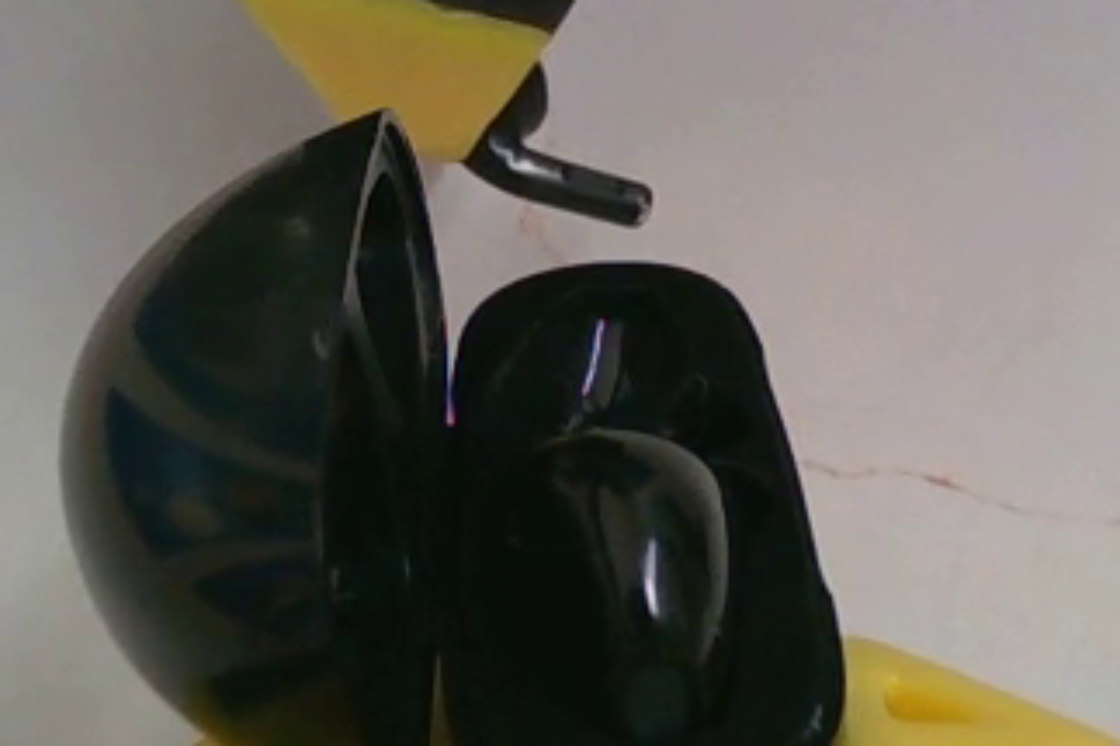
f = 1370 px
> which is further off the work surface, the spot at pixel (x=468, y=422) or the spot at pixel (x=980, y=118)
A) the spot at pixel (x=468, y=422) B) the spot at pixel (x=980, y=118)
A
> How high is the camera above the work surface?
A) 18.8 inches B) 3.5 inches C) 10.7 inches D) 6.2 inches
D
